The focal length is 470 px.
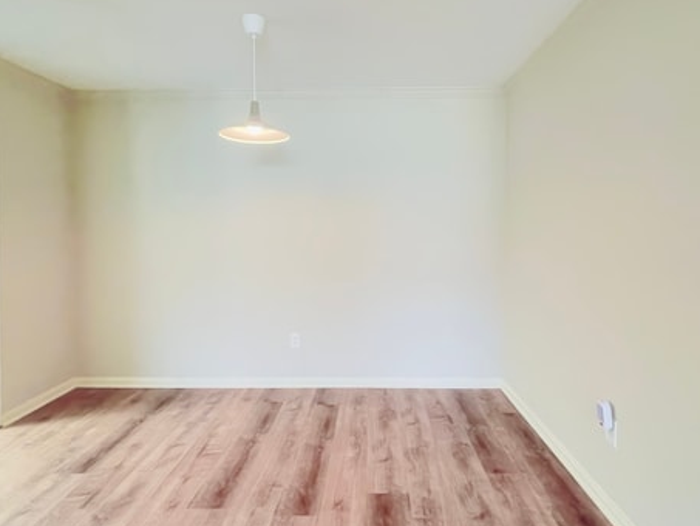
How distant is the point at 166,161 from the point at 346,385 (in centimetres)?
240

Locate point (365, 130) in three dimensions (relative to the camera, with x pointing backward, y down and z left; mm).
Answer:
(-3824, -1094, -133)

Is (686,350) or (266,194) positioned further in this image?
(266,194)

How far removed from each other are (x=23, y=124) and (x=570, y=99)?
3676mm

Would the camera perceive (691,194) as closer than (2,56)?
Yes

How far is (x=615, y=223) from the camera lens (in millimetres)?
2034

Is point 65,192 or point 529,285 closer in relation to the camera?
point 529,285

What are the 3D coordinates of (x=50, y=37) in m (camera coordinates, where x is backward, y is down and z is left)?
(-2.78, -1.33, 1.76)

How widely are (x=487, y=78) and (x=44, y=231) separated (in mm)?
3578

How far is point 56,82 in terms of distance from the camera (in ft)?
12.1

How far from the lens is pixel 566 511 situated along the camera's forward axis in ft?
7.39

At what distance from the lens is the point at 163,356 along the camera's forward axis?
409 centimetres

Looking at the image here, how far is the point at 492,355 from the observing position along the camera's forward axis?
394 cm

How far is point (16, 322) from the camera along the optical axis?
3.43 meters

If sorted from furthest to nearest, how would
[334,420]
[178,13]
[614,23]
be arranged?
[334,420] → [178,13] → [614,23]

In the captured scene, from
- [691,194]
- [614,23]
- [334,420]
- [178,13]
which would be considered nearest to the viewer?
[691,194]

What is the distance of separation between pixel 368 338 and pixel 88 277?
2401 millimetres

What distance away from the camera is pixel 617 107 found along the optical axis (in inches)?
78.7

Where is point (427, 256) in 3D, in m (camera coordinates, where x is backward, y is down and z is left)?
(-3.89, -0.06, -0.65)

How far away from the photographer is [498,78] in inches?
137

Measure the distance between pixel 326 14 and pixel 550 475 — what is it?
8.91ft

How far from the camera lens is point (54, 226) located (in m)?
3.80

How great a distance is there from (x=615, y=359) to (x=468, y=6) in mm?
1819
